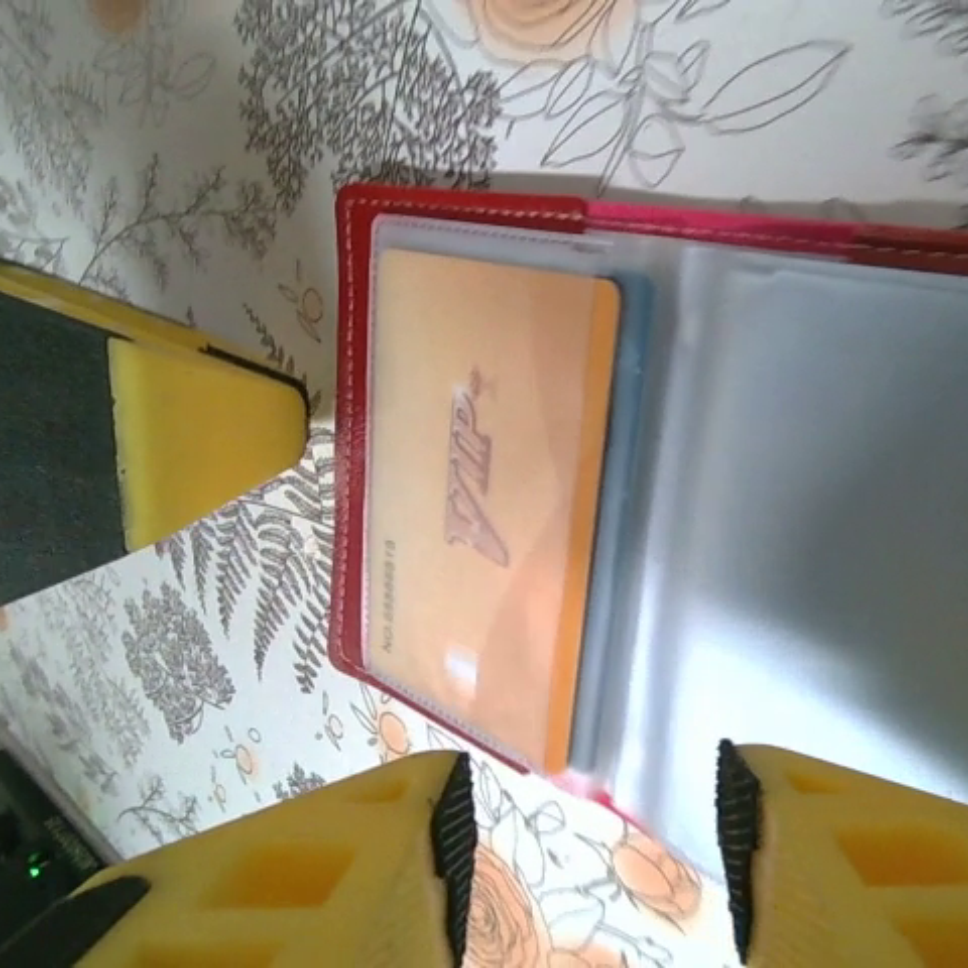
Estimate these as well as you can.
hand lined up w/ the orange card at (491, 505) to within 4.3 cm? Yes
How far forward of the tool tip is the orange card at (491, 505), along the tool axis? (in centimeters) Approximately 5.4 cm
